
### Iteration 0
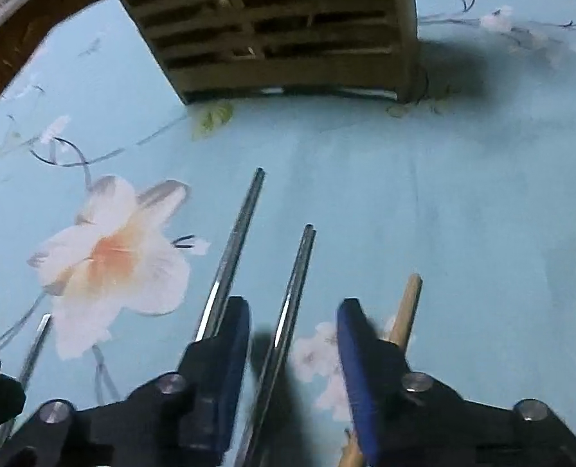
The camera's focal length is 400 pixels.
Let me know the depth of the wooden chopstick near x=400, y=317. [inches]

4.6


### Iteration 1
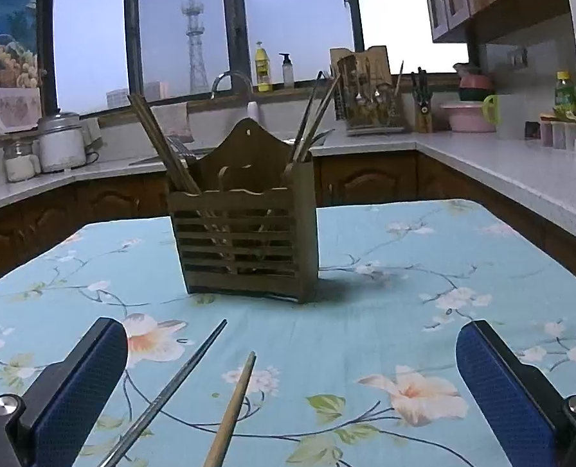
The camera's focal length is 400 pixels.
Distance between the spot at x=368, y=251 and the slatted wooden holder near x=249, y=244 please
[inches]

6.7

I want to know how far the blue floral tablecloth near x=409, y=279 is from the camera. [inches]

15.2

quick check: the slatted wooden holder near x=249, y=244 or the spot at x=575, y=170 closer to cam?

slatted wooden holder near x=249, y=244

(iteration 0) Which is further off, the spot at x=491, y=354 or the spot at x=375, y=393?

spot at x=491, y=354

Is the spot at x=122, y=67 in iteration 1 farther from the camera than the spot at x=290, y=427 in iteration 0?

yes

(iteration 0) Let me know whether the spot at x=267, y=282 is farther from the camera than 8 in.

no

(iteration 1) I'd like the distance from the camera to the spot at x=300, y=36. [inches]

67.5

